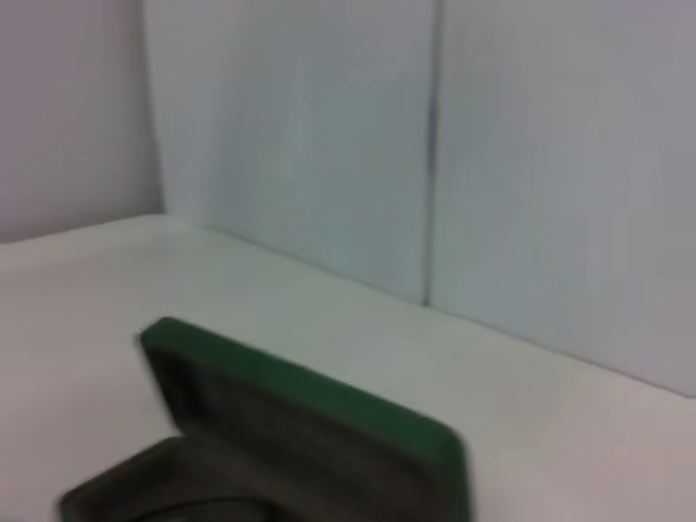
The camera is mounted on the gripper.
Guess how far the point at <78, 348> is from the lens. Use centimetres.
42 centimetres
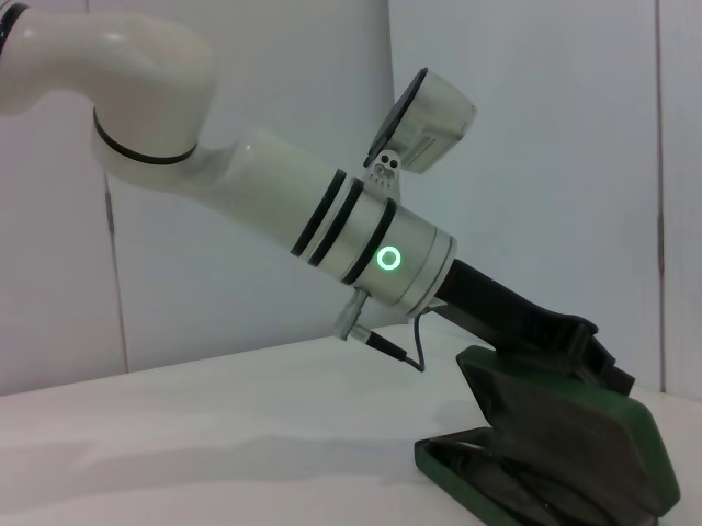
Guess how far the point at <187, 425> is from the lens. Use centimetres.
52 centimetres
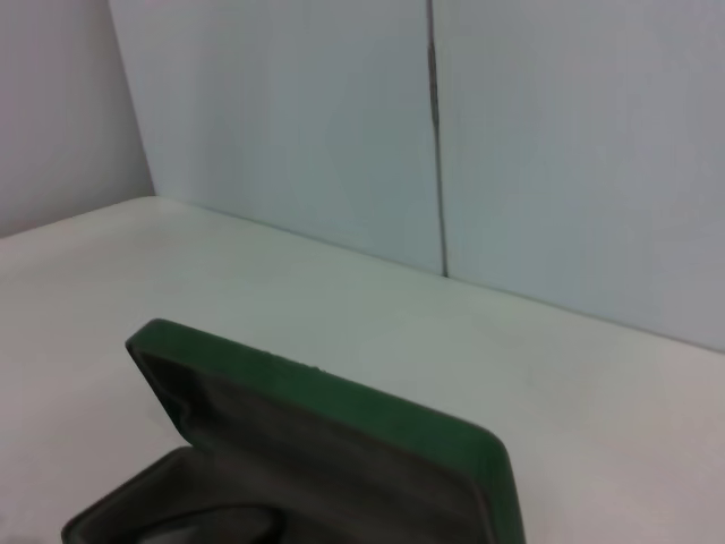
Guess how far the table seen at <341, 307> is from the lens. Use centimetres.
43 centimetres
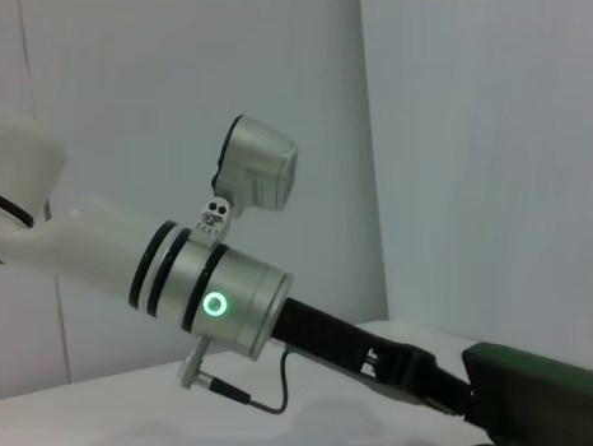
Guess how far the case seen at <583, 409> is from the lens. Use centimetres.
36 centimetres
